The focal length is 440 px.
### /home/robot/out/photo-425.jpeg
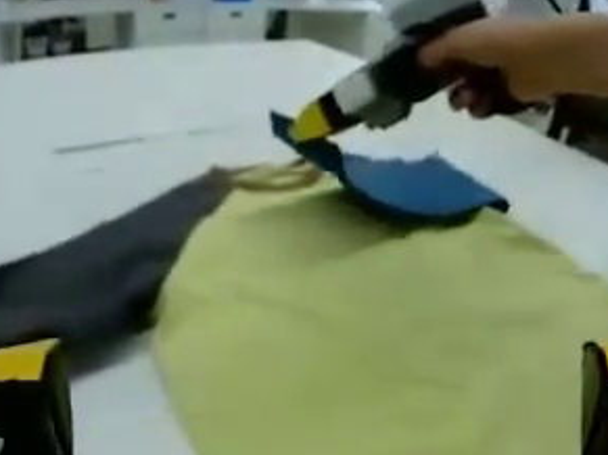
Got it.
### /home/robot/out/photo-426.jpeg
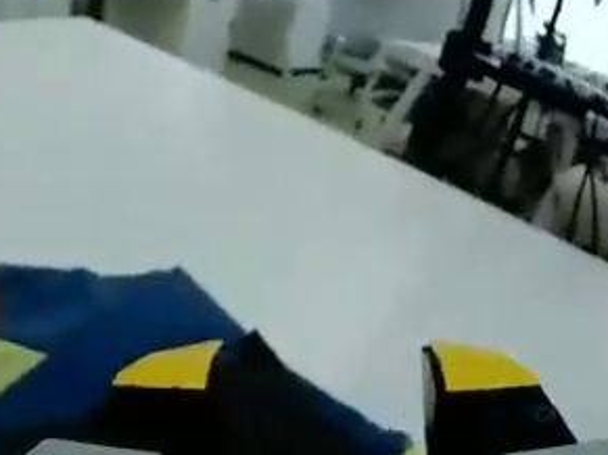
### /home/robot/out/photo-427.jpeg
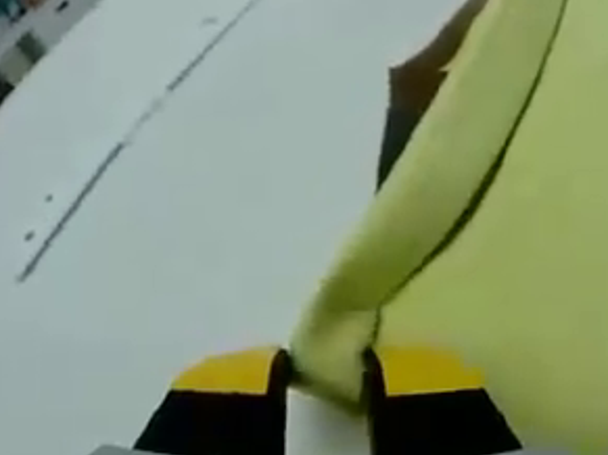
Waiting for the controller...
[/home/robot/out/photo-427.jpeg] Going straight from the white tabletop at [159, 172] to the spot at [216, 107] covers 5.2 cm.
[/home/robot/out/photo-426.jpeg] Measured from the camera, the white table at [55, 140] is 33.3 cm away.
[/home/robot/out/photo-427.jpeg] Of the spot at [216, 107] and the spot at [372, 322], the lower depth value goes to the spot at [372, 322].
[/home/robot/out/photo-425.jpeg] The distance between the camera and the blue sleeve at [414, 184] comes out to 47.2 cm.
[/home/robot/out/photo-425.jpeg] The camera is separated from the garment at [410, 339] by 28.4 cm.
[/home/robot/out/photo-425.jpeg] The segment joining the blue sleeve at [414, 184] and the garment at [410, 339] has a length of 22.9 cm.
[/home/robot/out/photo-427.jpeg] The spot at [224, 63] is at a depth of 28.4 cm.
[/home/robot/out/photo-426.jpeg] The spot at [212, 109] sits 48.5 cm from the camera.
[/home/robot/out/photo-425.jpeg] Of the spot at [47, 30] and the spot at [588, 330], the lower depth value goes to the spot at [588, 330].
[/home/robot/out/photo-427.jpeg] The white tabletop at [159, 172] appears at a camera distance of 24.7 cm.
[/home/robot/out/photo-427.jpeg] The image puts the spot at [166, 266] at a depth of 20.0 cm.
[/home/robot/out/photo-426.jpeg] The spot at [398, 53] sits 180.7 cm from the camera.
